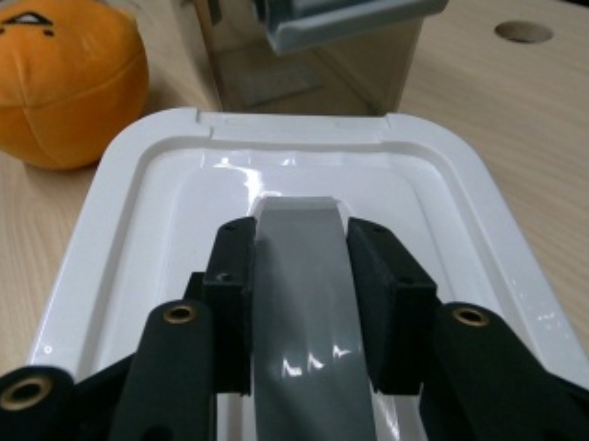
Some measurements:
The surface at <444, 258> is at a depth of 15.7 cm.
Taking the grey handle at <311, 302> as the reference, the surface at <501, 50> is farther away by 29.1 cm.
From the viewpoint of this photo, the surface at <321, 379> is 7.6 cm away.
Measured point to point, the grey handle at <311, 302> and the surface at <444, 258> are 8.9 cm apart.
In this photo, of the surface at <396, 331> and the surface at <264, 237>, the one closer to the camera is the surface at <396, 331>.
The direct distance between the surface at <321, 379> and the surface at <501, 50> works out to 39.7 cm.
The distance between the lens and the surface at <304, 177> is 17.9 cm.
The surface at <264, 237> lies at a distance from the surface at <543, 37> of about 41.5 cm.
